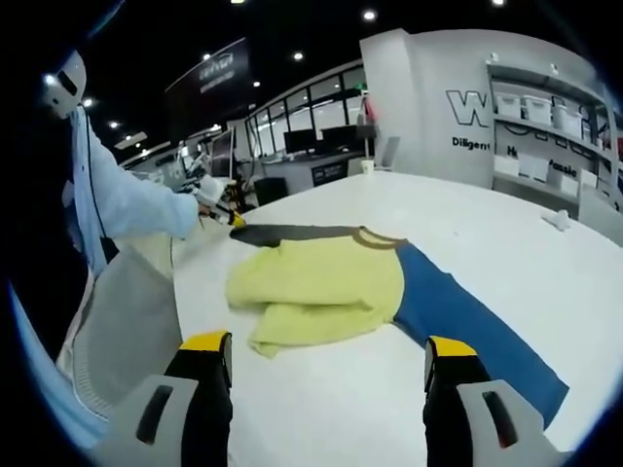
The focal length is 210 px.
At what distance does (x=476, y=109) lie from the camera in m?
1.502

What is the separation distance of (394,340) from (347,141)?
10.568 ft

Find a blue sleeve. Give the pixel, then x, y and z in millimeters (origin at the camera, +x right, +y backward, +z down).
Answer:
[467,321], at (204, -225, 110)

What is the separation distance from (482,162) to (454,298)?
2489mm

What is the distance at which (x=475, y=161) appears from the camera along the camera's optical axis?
1.839 meters

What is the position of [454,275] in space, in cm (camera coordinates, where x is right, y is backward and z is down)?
(23.4, -31.5, 5.6)

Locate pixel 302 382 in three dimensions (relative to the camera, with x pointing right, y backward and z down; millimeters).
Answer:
(-26, -201, 163)

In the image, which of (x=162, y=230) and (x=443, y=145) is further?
(x=443, y=145)

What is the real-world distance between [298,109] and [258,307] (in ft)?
17.072

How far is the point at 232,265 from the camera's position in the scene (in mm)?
455

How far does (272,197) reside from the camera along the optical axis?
2.827 meters

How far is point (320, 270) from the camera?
387mm

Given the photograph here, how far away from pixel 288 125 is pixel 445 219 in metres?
5.274

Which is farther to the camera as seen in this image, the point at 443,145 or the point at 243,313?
the point at 443,145

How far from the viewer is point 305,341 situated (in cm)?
25.4

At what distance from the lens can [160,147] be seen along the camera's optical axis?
392.9cm

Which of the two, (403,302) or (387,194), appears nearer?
(403,302)

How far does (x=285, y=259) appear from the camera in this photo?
17.30 inches
